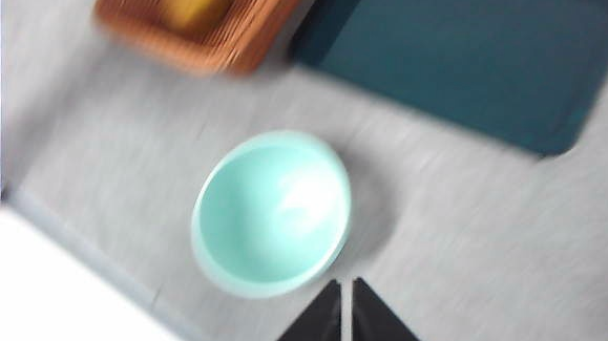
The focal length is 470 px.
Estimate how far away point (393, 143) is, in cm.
39.8
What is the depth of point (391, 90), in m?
0.412
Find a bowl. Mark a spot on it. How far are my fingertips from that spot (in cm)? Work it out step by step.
Where the fingertips would meet: at (348, 294), depth ≈ 12.3 cm
Bowl: at (271, 209), depth ≈ 40.6 cm
Forward = object depth - fingertip depth = 40.6 - 12.3 = 28.3 cm
Right of the fingertips ≈ -6.4 cm
Down from the fingertips ≈ -0.5 cm
Total distance = √(forward² + right² + down²) = √(28.3² + (-6.4)² + (-0.5)²) = 29.0 cm
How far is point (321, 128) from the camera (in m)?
0.422
